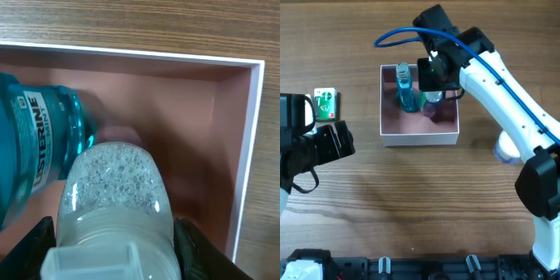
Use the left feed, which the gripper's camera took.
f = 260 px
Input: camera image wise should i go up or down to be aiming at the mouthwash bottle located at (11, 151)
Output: Up
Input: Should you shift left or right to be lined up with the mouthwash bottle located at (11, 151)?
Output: Left
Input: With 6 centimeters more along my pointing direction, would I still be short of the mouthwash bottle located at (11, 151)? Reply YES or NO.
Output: NO
